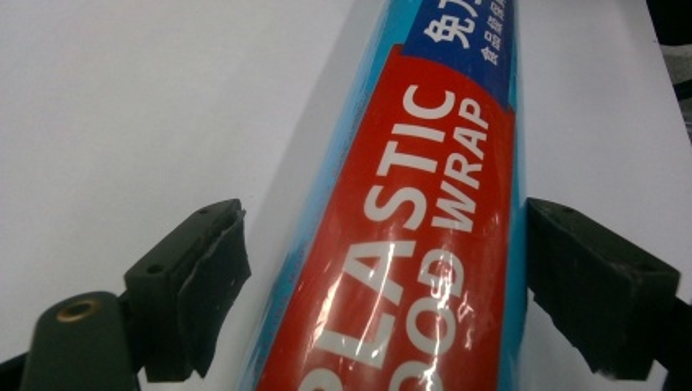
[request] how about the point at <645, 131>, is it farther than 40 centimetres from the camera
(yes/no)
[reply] no
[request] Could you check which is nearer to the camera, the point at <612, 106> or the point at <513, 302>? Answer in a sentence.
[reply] Of the point at <612, 106> and the point at <513, 302>, the one in front from the camera's view is the point at <513, 302>.
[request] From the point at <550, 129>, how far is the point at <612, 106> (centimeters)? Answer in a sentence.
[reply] The segment joining the point at <550, 129> and the point at <612, 106> has a length of 4.1 centimetres.
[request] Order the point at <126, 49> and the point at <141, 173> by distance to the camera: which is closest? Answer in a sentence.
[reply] Of the point at <141, 173> and the point at <126, 49>, the one nearer the lens is the point at <141, 173>.
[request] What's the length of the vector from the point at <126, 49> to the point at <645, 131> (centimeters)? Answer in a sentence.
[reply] The actual distance between the point at <126, 49> and the point at <645, 131> is close to 26.3 centimetres.
